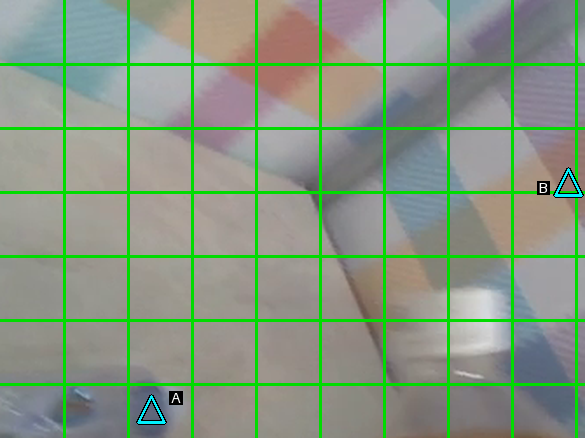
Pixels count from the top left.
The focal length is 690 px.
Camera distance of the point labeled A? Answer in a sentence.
The range from the camera to the point labeled A is 39.7 centimetres.
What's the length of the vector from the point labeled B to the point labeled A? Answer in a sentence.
The segment joining the point labeled B and the point labeled A has a length of 51.5 centimetres.
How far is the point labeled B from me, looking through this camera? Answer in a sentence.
The point labeled B is at a depth of 71.8 centimetres.
